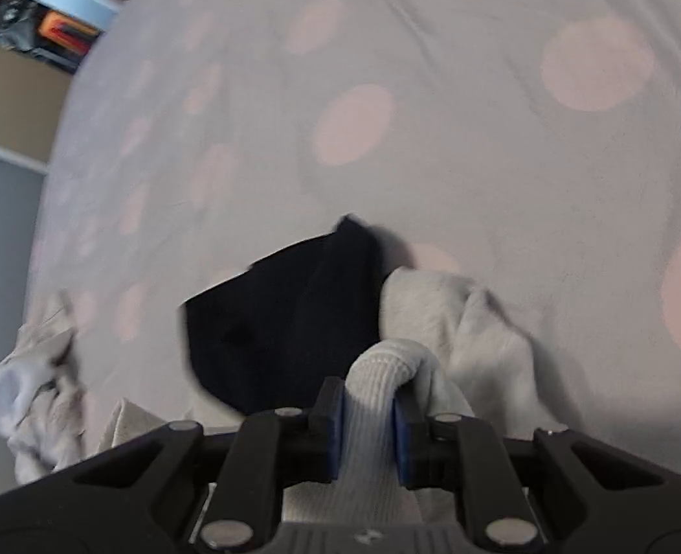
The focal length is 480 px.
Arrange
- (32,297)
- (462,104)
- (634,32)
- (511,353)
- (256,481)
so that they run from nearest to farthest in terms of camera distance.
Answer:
(256,481) < (511,353) < (634,32) < (462,104) < (32,297)

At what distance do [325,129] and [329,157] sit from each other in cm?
2.8

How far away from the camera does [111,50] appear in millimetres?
986

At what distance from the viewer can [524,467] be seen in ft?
0.272

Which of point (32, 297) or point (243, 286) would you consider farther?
point (32, 297)

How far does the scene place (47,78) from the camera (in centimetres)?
195.9

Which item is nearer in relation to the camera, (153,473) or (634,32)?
(153,473)

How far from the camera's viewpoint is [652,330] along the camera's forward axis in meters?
0.187

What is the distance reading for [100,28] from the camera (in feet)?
9.252

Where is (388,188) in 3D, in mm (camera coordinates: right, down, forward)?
(31, -58, 311)

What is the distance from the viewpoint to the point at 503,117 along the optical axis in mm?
265

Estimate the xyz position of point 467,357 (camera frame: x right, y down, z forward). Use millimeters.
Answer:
(51, 33, 190)

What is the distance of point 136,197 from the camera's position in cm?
58.8

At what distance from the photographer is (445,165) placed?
0.285m

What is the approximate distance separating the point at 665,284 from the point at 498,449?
163 mm

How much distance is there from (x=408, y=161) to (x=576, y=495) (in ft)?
0.871

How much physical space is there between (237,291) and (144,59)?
65.9 centimetres

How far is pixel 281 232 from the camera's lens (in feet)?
1.210

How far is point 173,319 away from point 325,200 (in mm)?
206

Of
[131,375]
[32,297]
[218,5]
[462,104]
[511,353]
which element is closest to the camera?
[511,353]

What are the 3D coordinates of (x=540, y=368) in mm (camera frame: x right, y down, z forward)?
(97, 45, 220)

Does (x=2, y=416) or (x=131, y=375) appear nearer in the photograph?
(x=131, y=375)

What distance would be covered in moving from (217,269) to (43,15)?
3767 millimetres
